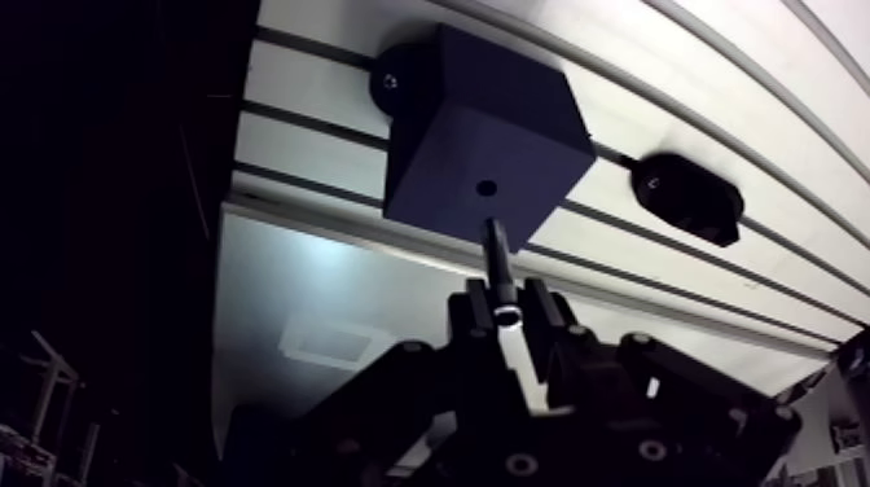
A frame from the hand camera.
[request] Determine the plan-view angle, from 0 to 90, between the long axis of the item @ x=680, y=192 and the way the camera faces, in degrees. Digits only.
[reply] 83
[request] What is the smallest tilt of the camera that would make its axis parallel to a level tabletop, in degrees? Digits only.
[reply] 39
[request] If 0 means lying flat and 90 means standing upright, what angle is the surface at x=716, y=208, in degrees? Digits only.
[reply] 76
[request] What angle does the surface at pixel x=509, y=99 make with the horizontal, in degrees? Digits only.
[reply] 88
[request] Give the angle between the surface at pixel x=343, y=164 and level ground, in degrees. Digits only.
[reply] 0
